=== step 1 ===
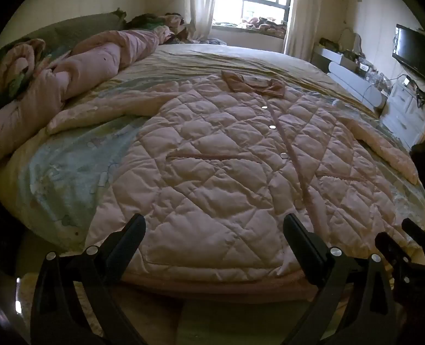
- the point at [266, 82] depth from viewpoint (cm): 51.7
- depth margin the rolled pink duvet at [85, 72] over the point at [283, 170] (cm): 24.3
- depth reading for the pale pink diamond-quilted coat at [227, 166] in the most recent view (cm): 23.1
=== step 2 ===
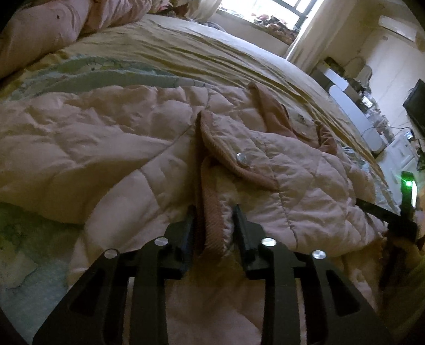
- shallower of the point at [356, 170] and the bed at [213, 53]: point at [356, 170]
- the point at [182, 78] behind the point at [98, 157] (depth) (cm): 14.8
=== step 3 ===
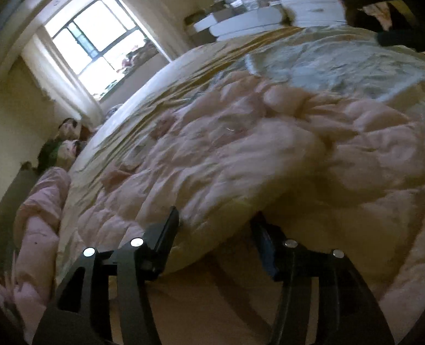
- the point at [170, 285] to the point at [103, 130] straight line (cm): 135.4
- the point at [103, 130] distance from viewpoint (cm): 111.3
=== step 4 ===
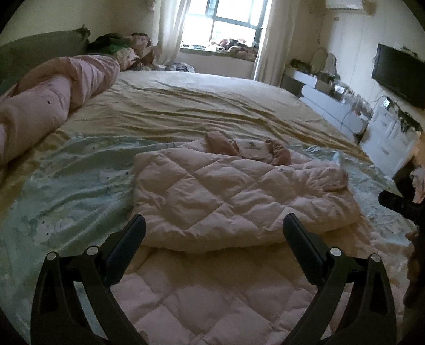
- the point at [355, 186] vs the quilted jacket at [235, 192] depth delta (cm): 16.9
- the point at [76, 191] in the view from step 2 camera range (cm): 9.3
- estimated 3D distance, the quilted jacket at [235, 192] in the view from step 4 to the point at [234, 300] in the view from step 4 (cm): 15.3
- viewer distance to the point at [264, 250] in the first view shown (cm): 15.3
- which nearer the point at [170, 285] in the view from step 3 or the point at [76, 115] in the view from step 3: point at [170, 285] in the view from step 3
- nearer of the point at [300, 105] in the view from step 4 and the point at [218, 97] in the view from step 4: point at [218, 97] in the view from step 4
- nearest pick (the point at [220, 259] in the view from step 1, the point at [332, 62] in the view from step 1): point at [220, 259] in the view from step 1
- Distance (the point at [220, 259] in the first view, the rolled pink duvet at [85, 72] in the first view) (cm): 84.5
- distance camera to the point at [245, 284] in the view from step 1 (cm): 13.4
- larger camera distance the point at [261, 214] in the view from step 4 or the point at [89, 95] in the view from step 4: point at [89, 95] in the view from step 4
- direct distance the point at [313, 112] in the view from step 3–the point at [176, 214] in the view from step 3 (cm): 18.4
